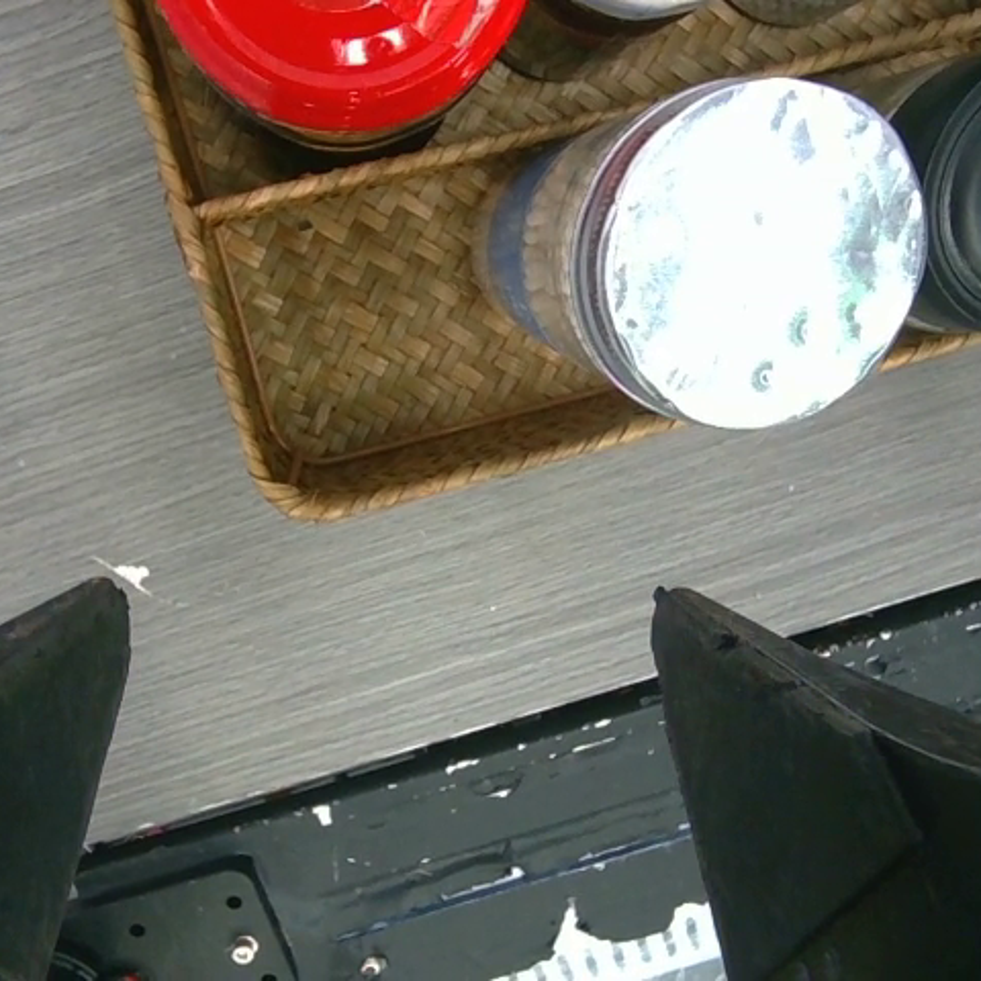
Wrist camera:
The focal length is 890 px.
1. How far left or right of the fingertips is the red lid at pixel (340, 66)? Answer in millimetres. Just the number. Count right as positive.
-8
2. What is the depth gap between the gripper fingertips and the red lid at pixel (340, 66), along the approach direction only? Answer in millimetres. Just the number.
65
